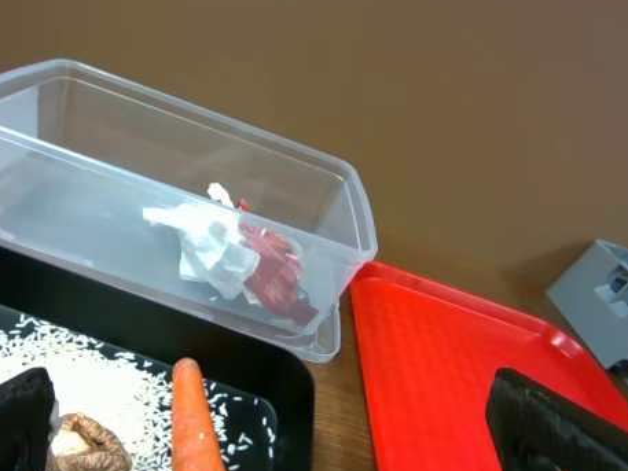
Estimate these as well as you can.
Estimate how far the flat red serving tray at [439, 370] lies from the brown scrap at [90, 445] in the physical scene. [centimetres] Leave out the unit. 30.8
Please tell me whether the surface at [245, 442] or the brown scrap at [90, 445] is farther from the camera. surface at [245, 442]
I need the actual distance from the surface at [316, 13] to the surface at [529, 65], not the on-screen one. [centimetres] Leave out the unit. 26.0
